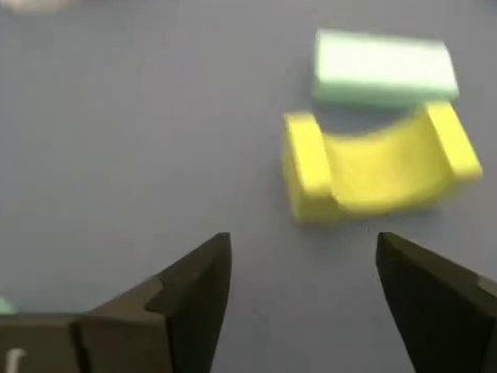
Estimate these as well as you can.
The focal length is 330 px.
Input: In the camera frame, which vertical direction should the end effector take to move away from the yellow arch-shaped block at [378, 167]: up or down?
Output: down
Input: Say the robot moves its gripper 10 centimeters forward in the direction it's pointing. Would the fingertips end up short of where they'd be level with the mint block at [383, 62]? Reply YES or NO.
Output: NO.
Input: The gripper won't move. Which way, right or left in this image, does the mint block at [383, 62] have to travel to get in line with it?
Output: left
Input: Tell me if the fingertips are on the left or right side of the yellow arch-shaped block at [378, 167] as seen in the image.
Output: left
Input: For moving the mint block at [383, 62] to the yellow arch-shaped block at [378, 167], state the direction in the image: up or down.
Output: down
